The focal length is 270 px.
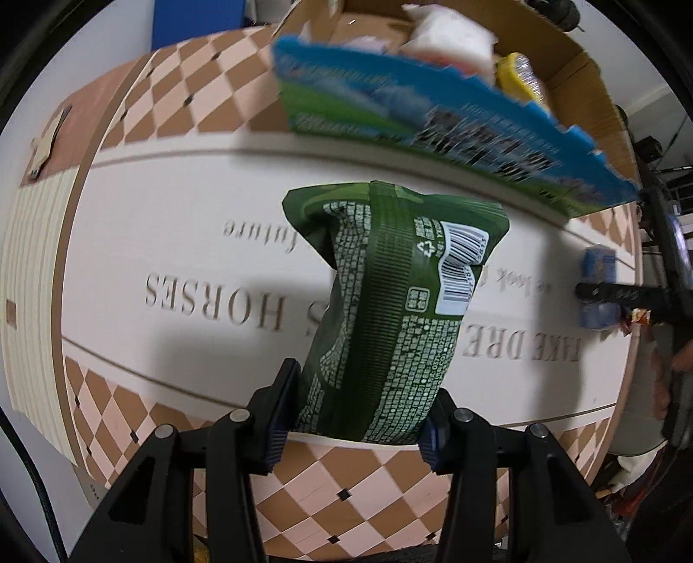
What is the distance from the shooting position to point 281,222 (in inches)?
8.37

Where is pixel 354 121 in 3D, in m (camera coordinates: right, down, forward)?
(0.006, -0.133, 0.170)

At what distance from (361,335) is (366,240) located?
25mm

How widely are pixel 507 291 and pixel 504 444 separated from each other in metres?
0.206

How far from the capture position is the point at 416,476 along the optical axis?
0.216 meters

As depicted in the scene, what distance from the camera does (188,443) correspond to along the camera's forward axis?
63 mm

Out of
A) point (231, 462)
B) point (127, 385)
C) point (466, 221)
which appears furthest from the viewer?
point (127, 385)

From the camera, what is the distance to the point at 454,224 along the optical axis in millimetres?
71

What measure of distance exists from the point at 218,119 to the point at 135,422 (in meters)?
0.332

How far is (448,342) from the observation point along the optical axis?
73mm

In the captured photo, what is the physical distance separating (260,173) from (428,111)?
15.1 centimetres

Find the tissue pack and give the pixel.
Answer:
(598,277)

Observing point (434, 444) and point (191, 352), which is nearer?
point (434, 444)

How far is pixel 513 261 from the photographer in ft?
0.756

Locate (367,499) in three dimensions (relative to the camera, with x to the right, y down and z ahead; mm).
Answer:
(21, 203, 211)

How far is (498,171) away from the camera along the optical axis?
0.184 metres

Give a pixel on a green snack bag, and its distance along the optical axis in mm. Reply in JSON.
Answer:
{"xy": [386, 303], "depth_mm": 68}

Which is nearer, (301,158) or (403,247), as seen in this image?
(403,247)

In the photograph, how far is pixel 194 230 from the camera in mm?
206
